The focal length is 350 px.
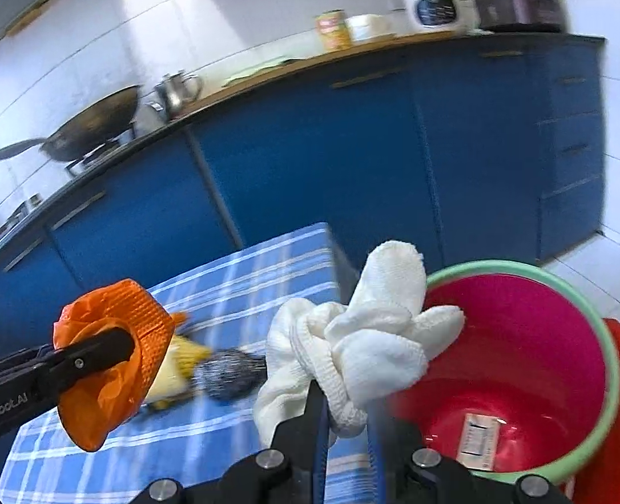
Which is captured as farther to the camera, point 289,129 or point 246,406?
point 289,129

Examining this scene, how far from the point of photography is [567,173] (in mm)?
883

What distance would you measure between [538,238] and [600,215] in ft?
1.267

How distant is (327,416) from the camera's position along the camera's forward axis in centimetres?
9.8

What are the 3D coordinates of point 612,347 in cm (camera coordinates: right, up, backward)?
(26.3, -7.4, -21.2)

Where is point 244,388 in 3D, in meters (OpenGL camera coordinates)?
(-0.061, -0.120, -0.293)

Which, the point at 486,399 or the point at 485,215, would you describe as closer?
the point at 486,399

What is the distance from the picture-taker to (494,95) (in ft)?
2.404

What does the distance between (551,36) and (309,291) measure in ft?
3.150

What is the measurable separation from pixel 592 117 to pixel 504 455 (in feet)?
3.599

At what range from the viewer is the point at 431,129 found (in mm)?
743

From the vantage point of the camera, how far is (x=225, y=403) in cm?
29.2

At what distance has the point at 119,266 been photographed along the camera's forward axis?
700 millimetres

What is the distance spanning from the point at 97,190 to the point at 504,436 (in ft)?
2.789

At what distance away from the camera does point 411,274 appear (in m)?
0.114

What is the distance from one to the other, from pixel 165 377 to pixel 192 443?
70mm

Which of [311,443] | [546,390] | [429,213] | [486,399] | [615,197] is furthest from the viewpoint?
[615,197]

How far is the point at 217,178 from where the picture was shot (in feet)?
2.251

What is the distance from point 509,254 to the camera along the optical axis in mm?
953

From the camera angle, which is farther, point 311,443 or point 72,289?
point 72,289

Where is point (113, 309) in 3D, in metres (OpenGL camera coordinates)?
(-0.112, -0.028, -0.175)

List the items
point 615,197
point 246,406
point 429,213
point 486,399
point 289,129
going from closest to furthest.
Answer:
point 246,406 < point 486,399 < point 289,129 < point 429,213 < point 615,197

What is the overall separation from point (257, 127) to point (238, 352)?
0.497m
